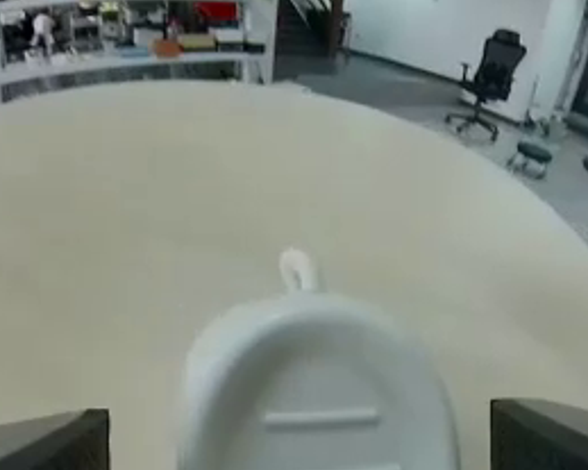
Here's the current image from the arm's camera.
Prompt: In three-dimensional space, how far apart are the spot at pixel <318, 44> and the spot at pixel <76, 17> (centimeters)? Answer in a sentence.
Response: The spot at pixel <318, 44> and the spot at pixel <76, 17> sit about 387.5cm from each other.

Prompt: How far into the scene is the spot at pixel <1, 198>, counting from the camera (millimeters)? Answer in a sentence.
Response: The spot at pixel <1, 198> is at a depth of 301mm.

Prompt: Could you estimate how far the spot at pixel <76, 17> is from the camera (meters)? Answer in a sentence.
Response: From the lens, the spot at pixel <76, 17> is about 4.244m away.

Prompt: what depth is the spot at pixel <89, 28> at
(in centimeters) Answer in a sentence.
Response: Relative to the camera, the spot at pixel <89, 28> sits at a depth of 445.3cm.

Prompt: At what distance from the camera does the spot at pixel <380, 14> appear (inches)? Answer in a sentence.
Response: Relative to the camera, the spot at pixel <380, 14> sits at a depth of 201.1in.

